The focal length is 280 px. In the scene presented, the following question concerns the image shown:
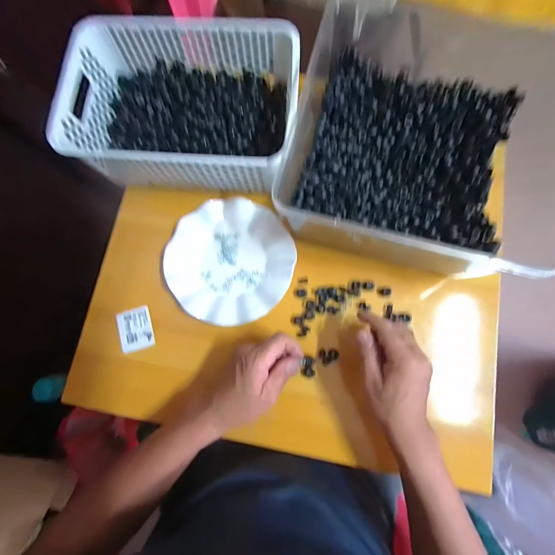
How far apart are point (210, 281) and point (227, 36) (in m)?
0.347

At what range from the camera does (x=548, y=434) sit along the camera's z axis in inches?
30.34

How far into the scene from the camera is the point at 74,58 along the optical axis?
0.373 meters

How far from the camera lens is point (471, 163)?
403 millimetres

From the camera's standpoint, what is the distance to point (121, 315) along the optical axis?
416 millimetres

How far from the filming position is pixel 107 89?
0.435 m

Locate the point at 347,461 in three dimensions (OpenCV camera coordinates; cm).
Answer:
(9.3, 24.3, 36.8)

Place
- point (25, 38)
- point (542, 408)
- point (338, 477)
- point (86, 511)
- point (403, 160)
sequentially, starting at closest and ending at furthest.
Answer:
1. point (86, 511)
2. point (338, 477)
3. point (403, 160)
4. point (25, 38)
5. point (542, 408)

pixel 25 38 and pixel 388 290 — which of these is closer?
pixel 388 290

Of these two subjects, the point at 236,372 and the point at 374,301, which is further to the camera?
the point at 374,301

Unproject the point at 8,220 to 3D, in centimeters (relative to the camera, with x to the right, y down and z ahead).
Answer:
(-54.2, -11.5, 56.0)

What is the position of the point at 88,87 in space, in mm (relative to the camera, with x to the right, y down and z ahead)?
(-272, -273, 399)

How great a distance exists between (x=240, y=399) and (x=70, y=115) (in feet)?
1.407

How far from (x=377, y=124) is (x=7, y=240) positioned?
0.730m

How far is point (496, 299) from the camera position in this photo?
40.5cm

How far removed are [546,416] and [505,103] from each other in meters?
0.871

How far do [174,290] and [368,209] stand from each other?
296 mm

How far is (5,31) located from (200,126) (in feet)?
1.475

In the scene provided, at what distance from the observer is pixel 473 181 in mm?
402

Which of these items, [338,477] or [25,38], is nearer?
[338,477]

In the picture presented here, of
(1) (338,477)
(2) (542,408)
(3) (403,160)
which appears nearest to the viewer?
(1) (338,477)

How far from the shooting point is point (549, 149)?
995 millimetres

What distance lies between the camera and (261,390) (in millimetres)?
318
